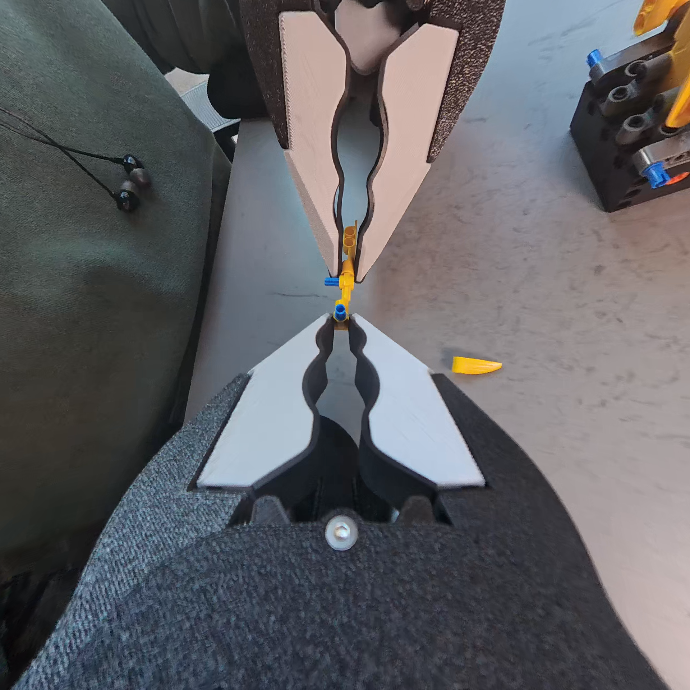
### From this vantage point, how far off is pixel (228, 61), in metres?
Depth: 0.252 m.

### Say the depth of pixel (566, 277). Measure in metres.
0.145 m from the camera.

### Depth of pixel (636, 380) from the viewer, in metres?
Looks like 0.127 m.

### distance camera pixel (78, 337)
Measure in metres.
About 0.171 m from the camera.

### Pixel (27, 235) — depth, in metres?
I'd estimate 0.156 m.

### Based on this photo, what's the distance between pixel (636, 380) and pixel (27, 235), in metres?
Estimated: 0.309 m.

